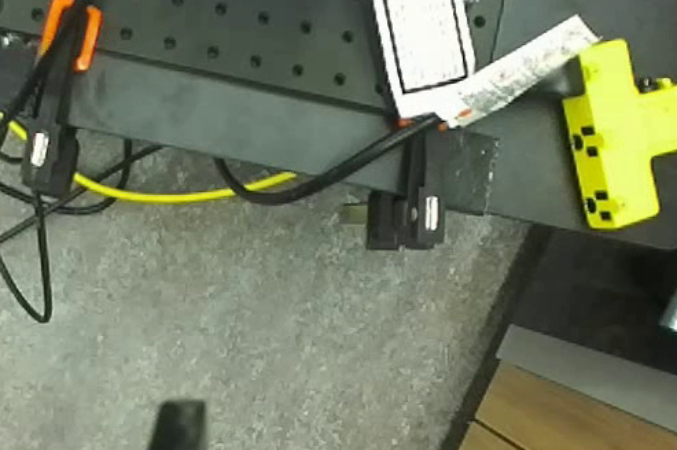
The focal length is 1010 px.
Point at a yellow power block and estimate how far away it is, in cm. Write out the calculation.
Pixel: (630, 122)
Edges: (611, 229), (666, 78)
Apparent span = √((666 - 611)² + (229 - 78)²) = 161 px
Real span ≈ 10.3 cm
Depth = focal length · real span / apparent span = 1010 · 10.3 / 161 = 64.6 cm
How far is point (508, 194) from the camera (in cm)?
63.3
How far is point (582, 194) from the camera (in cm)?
62.6
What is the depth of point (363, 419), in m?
1.409
